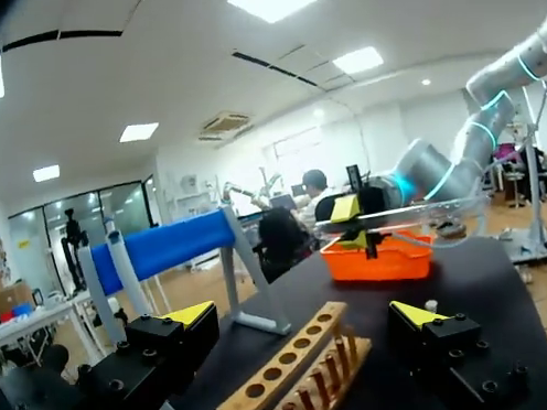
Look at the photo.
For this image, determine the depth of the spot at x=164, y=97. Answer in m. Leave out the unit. 2.64
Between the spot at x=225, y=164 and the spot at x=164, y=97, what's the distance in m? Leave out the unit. 3.10
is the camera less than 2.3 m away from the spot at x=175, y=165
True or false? False
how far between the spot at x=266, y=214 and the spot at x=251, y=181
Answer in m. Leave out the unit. 4.76
